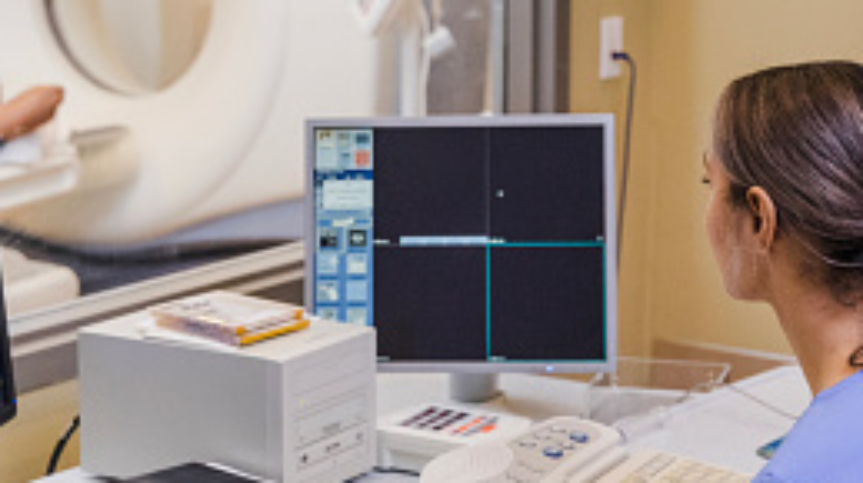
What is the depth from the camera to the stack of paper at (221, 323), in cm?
194.8
